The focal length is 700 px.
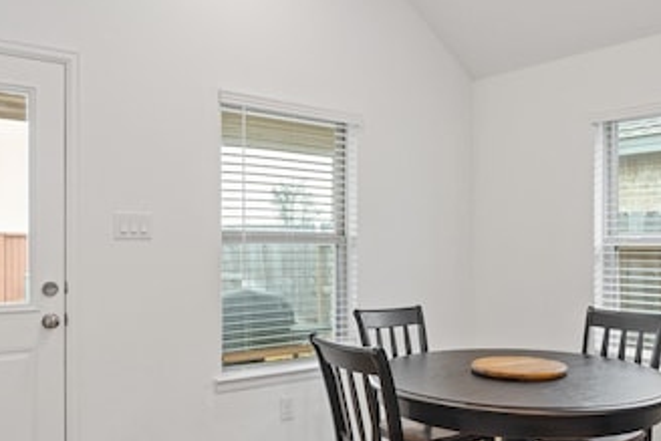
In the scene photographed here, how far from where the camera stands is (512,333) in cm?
439

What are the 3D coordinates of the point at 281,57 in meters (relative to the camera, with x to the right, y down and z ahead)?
(-0.25, -0.86, 3.81)

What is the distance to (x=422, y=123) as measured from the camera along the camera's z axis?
445cm

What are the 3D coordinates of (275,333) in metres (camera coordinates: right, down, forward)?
(-0.29, 0.61, 3.79)

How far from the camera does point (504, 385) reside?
2407 mm

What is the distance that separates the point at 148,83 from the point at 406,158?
166 cm

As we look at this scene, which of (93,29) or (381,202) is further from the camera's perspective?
(381,202)

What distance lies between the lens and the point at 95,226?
3173mm

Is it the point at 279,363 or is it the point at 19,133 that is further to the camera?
the point at 279,363

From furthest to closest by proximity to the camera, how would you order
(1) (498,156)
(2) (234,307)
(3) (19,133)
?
(1) (498,156) → (2) (234,307) → (3) (19,133)

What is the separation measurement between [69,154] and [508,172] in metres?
2.63

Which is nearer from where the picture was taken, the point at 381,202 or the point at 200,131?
the point at 200,131

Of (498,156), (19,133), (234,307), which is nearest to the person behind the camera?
(19,133)

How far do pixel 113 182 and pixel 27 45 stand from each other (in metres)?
0.65

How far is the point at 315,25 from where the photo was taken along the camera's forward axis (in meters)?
3.96

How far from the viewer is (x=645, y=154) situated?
378 centimetres

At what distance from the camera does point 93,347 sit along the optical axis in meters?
3.15

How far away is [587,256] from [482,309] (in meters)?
0.87

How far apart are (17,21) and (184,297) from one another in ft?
4.52

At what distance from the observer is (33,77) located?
3.05 metres

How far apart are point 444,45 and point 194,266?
227 cm

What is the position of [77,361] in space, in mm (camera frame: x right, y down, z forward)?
(-1090, 616, 3098)

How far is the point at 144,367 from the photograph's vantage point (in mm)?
3280
